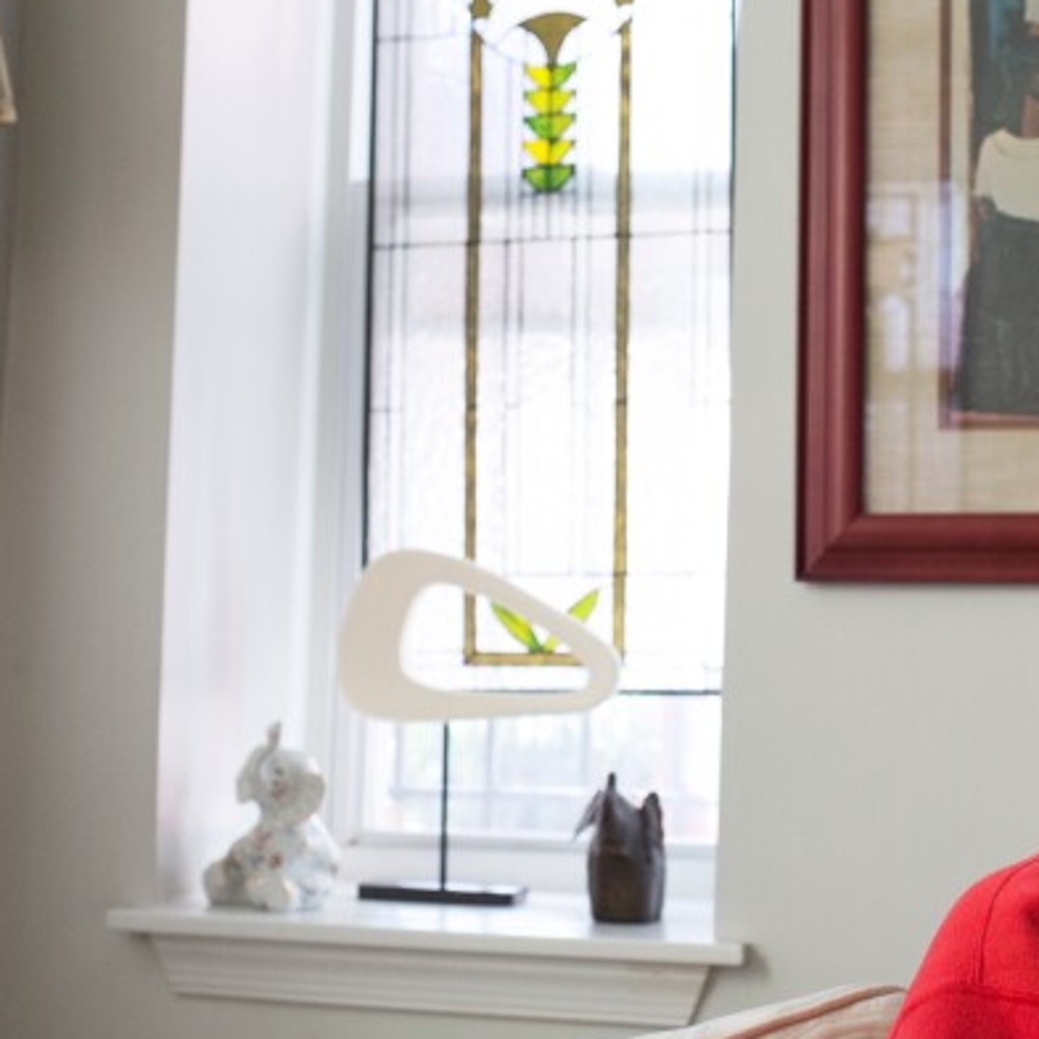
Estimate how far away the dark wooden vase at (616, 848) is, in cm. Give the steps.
Endpoints: (614, 771), (630, 926)
Physical span: about 19.9 cm
Apparent span = sqrt((630 - 614)^2 + (926 - 771)^2) = 156 px
Focal length: about 2010 px
Depth = focal length * physical span / apparent span = 2010 * 19.9 / 156 = 256.4 cm
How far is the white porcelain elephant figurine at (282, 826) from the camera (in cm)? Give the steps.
Endpoints: (279, 721), (215, 908)
Physical span: about 26.2 cm
Apparent span = sqrt((279 - 215)^2 + (908 - 721)^2) = 198 px
Depth = focal length * physical span / apparent span = 2010 * 26.2 / 198 = 266.0 cm
